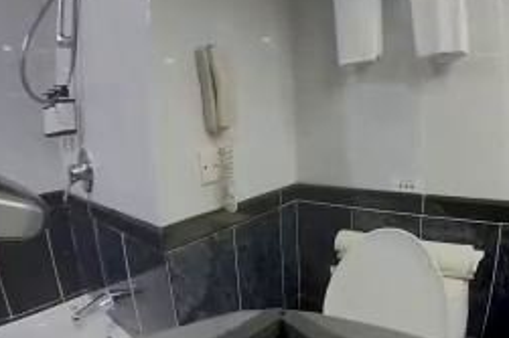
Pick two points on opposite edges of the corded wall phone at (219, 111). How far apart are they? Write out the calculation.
Actual size ≈ 42.0 cm
Edges: (210, 44), (234, 209)
Apparent size = √((234 − 210)² + (209 − 44)²) = 167 px
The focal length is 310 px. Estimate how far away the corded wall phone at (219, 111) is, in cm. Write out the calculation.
Distance from the camera = focal length × actual size / apparent size = 310 × 42.0 / 167 = 78.0 cm
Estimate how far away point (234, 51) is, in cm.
84.2
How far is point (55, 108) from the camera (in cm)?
86.5
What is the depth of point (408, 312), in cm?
70.3
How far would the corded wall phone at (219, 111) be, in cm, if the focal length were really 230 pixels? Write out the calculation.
Distance from the camera = focal length × actual size / apparent size = 230 × 42.0 / 167 = 57.8 cm
